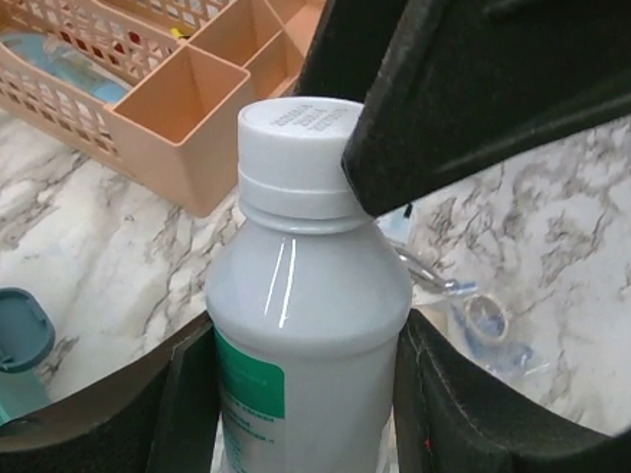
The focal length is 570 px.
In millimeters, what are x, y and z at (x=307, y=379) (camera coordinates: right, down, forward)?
(-2, 29, 113)

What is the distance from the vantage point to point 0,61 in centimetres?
45.2

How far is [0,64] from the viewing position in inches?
17.95

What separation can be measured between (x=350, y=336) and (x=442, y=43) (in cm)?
5.5

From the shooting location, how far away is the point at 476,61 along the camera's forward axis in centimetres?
9.1

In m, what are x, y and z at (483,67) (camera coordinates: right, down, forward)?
(0.027, -0.028, 0.092)

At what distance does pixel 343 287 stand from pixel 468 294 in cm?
31.3

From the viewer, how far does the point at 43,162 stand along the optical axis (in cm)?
49.1

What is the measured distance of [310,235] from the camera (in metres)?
0.108

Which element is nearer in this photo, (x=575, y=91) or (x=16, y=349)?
(x=575, y=91)

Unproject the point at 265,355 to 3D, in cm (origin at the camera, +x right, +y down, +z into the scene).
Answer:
(-1.0, 2.3, 11.1)

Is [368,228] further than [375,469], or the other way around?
[375,469]

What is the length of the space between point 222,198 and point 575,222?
0.285 meters

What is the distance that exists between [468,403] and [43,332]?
0.267m

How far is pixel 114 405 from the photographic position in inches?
3.26

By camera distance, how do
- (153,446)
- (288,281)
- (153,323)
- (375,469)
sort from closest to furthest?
1. (153,446)
2. (288,281)
3. (375,469)
4. (153,323)

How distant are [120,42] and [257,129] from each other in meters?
0.438

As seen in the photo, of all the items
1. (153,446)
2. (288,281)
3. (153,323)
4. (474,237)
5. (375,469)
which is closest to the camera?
(153,446)

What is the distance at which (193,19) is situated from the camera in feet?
1.762

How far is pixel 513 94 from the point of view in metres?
0.094

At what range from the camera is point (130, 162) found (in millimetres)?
449

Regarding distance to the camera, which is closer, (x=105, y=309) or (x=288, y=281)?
(x=288, y=281)

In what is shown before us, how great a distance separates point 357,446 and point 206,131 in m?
0.311
